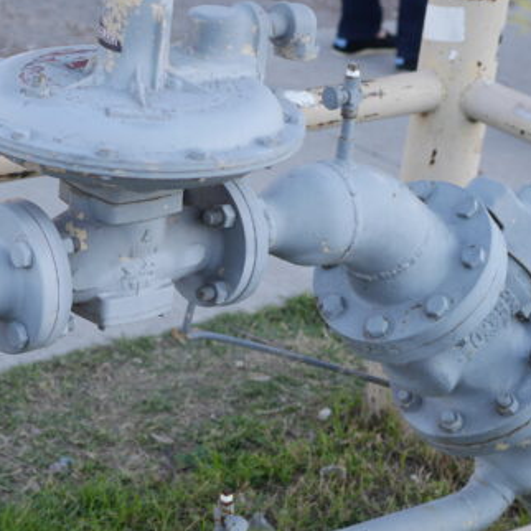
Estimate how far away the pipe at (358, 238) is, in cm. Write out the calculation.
Edge pixels: (268, 188), (448, 269)
Real size ≈ 22.5 cm
Size in the image = √((448 - 268)² + (269 - 188)²) = 197 px
Focal length ≈ 1830 px
Distance from the camera = focal length · real size / size in the image = 1830 · 22.5 / 197 = 209.0 cm
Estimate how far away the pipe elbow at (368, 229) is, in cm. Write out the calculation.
Edge pixels: (265, 190), (446, 258)
Real size ≈ 22.1 cm
Size in the image = √((446 - 265)² + (258 - 190)²) = 193 px
Distance from the camera = focal length · real size / size in the image = 1830 · 22.1 / 193 = 209.5 cm
